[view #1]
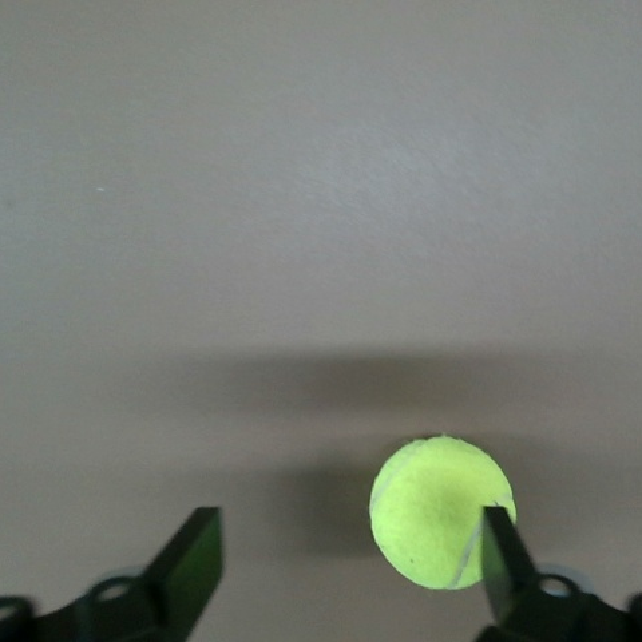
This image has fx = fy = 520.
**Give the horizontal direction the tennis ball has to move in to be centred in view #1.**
Left.

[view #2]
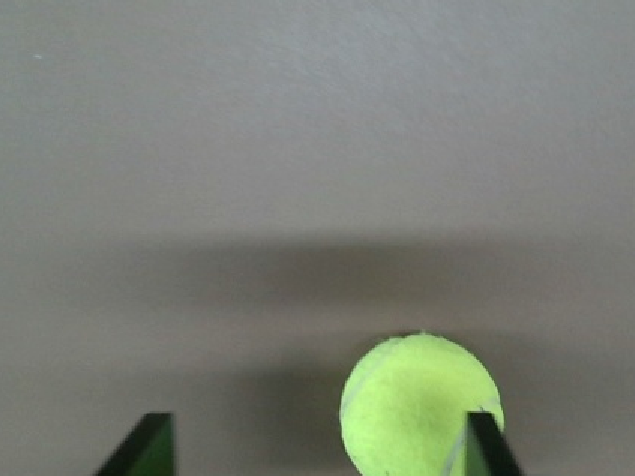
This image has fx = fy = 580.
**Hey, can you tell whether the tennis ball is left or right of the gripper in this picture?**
Right.

